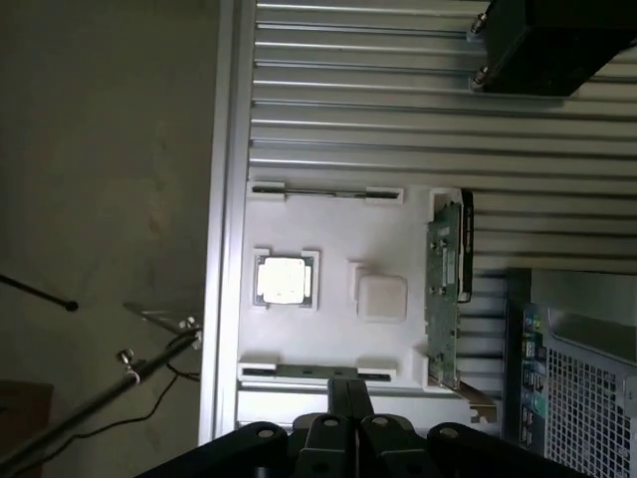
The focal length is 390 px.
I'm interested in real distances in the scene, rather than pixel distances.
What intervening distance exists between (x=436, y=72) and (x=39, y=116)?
4.663ft

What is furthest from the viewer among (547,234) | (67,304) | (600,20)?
(67,304)

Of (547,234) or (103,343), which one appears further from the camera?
(103,343)

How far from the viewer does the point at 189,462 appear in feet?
0.28

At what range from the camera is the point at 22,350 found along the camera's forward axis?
1.26 metres

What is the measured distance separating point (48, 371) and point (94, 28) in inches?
45.45

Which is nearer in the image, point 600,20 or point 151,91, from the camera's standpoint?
point 600,20

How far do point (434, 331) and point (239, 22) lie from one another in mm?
358

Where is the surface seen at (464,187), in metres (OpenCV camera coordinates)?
(0.147, -0.056, 0.391)

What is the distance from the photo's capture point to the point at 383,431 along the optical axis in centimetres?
10.2

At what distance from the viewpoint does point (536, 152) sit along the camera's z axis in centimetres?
39.2

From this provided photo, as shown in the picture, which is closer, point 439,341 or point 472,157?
point 439,341

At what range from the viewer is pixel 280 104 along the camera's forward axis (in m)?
0.40

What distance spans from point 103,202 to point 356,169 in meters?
1.16

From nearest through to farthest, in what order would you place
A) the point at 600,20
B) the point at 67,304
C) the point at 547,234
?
the point at 600,20 < the point at 547,234 < the point at 67,304

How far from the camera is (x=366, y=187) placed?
1.175 feet

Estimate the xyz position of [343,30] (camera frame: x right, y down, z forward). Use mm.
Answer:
(27, -216, 395)

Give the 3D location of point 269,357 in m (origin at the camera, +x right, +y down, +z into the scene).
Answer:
(-0.047, 0.109, 0.377)

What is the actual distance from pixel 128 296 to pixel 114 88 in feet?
2.28

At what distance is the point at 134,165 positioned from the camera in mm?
1282

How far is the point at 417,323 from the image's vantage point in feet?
1.23

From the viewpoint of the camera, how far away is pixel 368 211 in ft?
1.25
